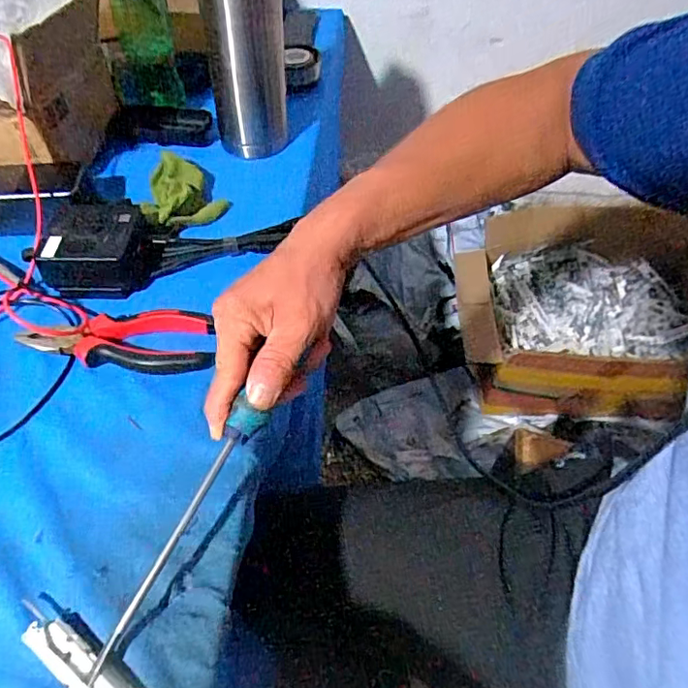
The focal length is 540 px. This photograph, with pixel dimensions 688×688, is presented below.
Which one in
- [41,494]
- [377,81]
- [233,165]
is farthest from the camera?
[377,81]

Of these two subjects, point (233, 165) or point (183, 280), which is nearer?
point (183, 280)

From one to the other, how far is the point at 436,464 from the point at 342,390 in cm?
22.8

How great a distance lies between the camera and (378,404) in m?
1.091

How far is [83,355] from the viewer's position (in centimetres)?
41.5

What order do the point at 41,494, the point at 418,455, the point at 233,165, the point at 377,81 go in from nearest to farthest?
the point at 41,494 → the point at 233,165 → the point at 377,81 → the point at 418,455

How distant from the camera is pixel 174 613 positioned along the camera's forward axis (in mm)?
316

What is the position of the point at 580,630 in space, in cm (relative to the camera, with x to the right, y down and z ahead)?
(16.0, 19.5, 38.5)

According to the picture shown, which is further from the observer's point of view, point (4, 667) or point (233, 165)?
point (233, 165)

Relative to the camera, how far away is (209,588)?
32.8 cm

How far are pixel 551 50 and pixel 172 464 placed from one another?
0.869 metres

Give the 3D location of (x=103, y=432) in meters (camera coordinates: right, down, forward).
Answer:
(-0.179, 0.066, 0.394)

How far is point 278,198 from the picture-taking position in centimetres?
64.4

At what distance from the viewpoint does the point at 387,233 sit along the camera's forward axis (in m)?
0.365

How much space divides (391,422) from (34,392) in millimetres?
756

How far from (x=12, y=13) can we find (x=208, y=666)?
23.53 inches

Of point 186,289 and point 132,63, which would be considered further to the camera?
point 132,63

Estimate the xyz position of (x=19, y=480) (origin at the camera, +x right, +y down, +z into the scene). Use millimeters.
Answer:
(-227, 95, 368)

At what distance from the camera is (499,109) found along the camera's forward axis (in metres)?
0.382

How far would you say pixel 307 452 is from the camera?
103.4 centimetres

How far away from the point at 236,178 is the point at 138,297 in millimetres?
202

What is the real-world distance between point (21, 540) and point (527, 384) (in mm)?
840

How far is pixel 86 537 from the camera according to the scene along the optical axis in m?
0.344
